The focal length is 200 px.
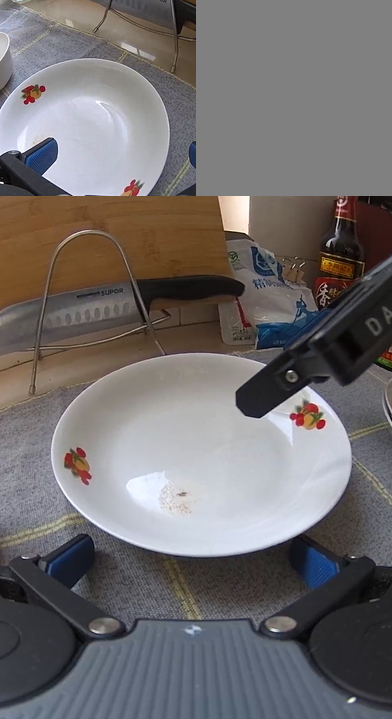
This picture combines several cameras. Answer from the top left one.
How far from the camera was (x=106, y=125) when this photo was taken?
212mm

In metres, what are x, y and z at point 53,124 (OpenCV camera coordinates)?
(-0.051, 0.029, 0.226)

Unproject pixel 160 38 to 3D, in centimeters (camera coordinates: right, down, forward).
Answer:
(9.5, -9.2, 29.2)

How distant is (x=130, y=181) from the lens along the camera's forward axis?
0.544 ft

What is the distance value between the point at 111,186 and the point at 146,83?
0.11 m

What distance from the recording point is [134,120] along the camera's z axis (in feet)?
0.67

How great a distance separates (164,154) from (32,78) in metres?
0.17

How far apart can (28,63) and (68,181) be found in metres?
0.19

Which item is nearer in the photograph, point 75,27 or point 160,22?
point 160,22

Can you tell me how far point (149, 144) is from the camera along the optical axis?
0.580 ft

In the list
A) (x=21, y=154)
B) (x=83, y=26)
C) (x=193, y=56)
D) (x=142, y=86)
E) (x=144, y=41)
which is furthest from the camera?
(x=83, y=26)

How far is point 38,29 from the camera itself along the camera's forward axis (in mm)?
350

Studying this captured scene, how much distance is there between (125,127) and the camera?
20.4cm

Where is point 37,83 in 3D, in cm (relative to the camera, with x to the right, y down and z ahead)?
(-7.4, -1.7, 23.7)

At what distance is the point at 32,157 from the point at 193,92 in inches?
7.78

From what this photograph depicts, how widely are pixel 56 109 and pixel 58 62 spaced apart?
0.286 feet

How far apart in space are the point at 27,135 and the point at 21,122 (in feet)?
0.06

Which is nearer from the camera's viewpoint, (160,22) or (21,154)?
(21,154)

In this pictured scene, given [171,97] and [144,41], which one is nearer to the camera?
[171,97]

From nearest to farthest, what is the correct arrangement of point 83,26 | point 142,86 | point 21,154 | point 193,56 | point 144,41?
point 21,154 < point 142,86 < point 193,56 < point 144,41 < point 83,26

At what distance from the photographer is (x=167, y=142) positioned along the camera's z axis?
0.16 meters

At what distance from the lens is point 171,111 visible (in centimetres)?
21.7

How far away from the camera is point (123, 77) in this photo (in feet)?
0.71
